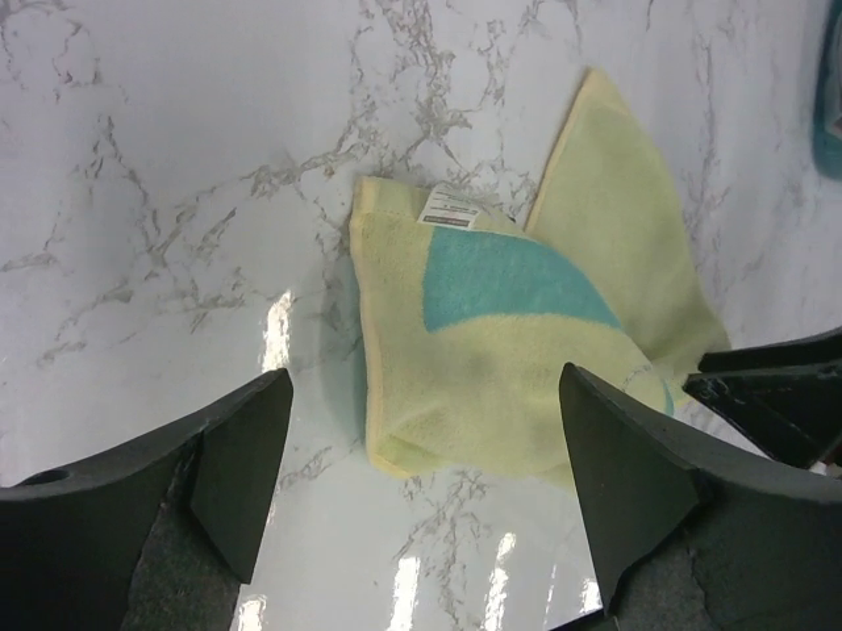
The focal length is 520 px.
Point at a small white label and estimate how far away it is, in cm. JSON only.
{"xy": [449, 209], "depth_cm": 26.7}
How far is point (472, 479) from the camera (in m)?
0.315
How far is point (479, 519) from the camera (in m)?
0.325
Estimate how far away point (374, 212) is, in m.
0.247
